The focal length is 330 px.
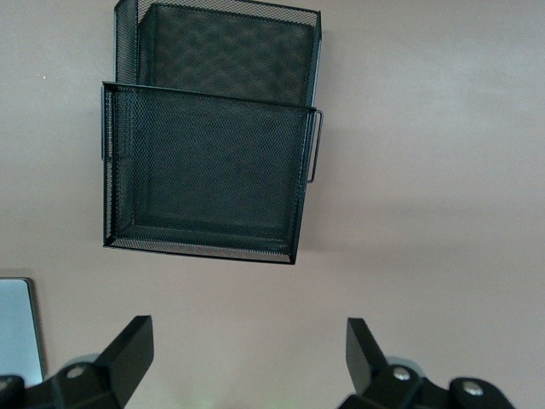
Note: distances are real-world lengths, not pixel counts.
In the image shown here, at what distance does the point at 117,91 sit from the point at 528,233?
705 millimetres

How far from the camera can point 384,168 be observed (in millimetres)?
557

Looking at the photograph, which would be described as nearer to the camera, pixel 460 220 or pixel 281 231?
pixel 281 231

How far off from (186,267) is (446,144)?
0.496 m

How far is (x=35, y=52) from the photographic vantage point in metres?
0.497

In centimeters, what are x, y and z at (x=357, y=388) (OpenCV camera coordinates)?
(3.2, 7.2, 12.8)

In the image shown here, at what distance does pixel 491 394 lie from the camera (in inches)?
3.69

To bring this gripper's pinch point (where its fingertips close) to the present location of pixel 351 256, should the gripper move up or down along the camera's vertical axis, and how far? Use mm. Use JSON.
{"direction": "down", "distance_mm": 32}

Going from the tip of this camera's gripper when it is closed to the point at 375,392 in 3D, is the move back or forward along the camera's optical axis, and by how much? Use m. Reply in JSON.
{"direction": "back", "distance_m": 0.067}

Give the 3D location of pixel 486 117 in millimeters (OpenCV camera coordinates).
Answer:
(354, -148, 545)

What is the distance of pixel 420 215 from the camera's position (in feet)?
1.897

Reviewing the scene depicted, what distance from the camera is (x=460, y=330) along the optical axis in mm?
632

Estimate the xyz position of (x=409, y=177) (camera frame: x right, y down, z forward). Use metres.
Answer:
(0.230, -0.048, 0.563)

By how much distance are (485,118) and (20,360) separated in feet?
3.060

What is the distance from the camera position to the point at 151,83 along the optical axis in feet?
1.678

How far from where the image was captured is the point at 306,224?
575 millimetres

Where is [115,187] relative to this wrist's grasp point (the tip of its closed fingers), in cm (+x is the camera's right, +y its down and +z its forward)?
(-19.8, -8.4, 26.6)

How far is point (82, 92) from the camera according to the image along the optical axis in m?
0.512

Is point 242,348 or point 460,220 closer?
point 460,220

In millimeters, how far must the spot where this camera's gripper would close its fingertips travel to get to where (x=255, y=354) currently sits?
518

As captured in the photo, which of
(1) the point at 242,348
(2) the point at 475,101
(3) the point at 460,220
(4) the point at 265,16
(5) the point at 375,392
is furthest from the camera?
(1) the point at 242,348

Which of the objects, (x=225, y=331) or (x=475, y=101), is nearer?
(x=475, y=101)

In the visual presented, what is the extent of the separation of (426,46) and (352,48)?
0.118 meters

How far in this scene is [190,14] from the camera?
0.493 meters

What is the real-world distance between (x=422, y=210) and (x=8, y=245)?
721 mm

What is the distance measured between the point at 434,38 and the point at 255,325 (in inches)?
22.64

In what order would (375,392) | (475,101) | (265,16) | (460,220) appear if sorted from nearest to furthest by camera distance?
(375,392) → (265,16) → (475,101) → (460,220)
